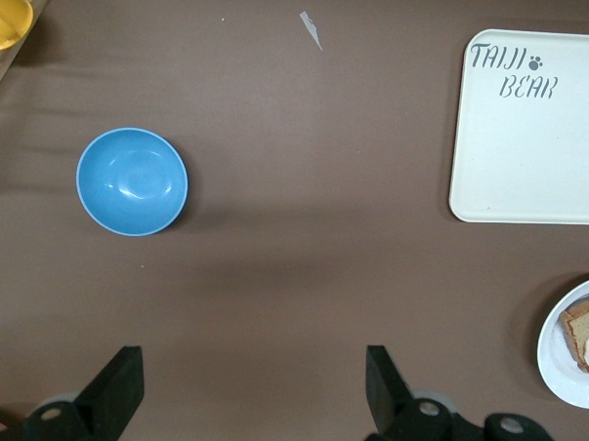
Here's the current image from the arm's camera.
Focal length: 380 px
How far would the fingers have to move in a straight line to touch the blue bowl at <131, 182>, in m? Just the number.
0.403
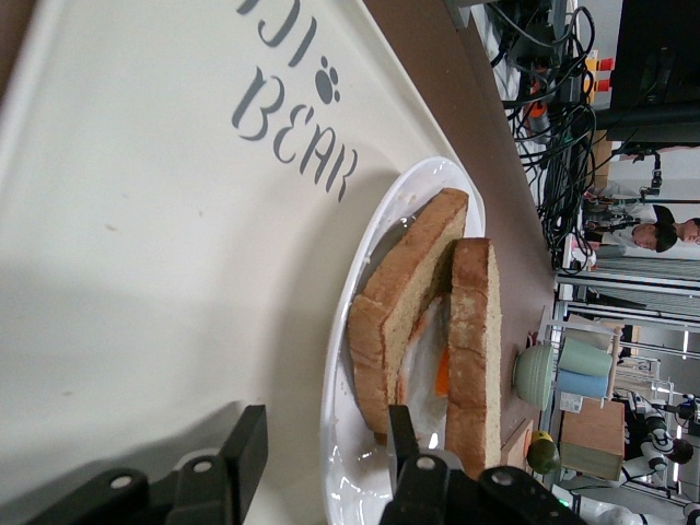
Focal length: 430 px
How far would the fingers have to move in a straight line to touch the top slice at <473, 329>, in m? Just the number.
0.086
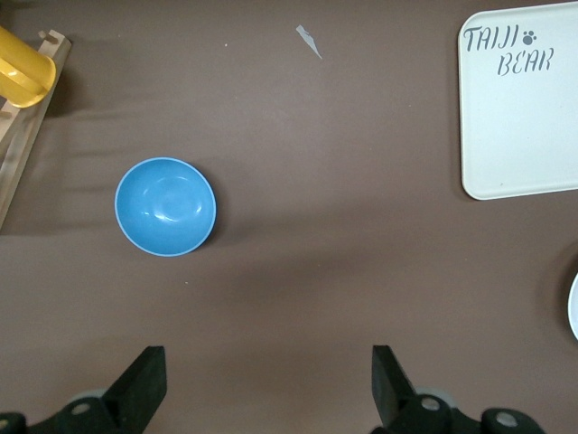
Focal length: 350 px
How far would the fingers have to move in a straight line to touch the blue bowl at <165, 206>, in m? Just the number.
0.397
